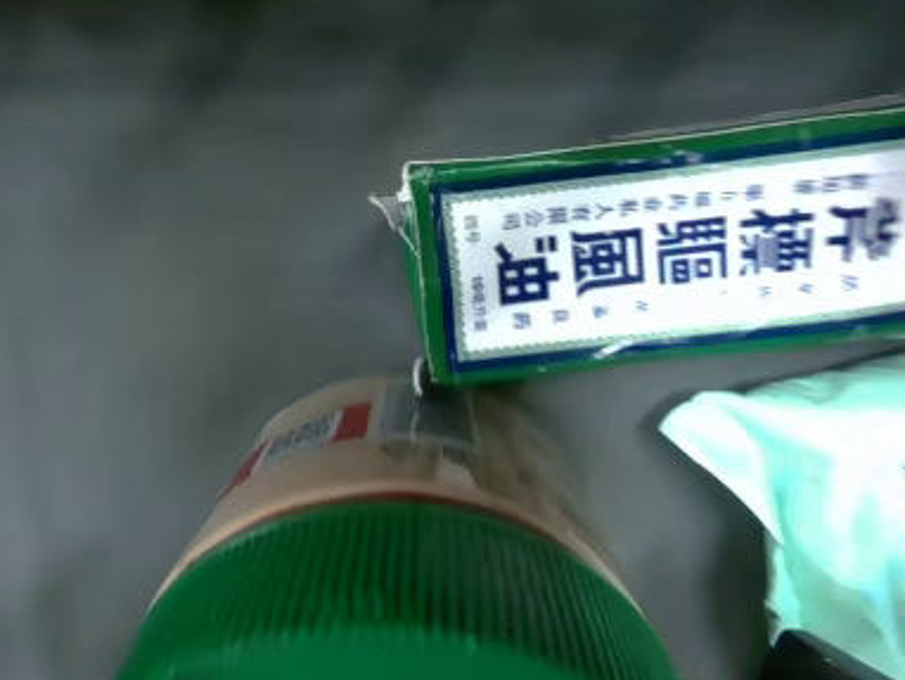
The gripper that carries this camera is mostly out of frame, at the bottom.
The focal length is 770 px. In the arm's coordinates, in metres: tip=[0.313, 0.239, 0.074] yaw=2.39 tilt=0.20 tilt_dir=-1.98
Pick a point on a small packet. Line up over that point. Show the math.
Small packet: at (901, 219)
Going straight down, the gripper lands at: (387, 498)
Error right in the image ≈ 0.071 m
Error up in the image ≈ 0.056 m
Image right, in the arm's axes = (cos(yaw), sin(yaw)) = (cos(2.39), sin(2.39)) = (-0.731, 0.683)
Image up, in the arm's axes = (-sin(yaw), cos(yaw)) = (-0.683, -0.731)
Move = error right × image right + error up × image up = 0.071 × (-0.731, 0.683) + 0.056 × (-0.683, -0.731) = (-0.090, 0.008) m
Target = tip + move = (0.313, 0.239) + (-0.090, 0.008) = (0.223, 0.247) m
Distance to move = √((-0.090)² + 0.008²) = 0.090 m
Lined up before the move (within 0.02 m)? 0.090 ≥ 0.02, so no
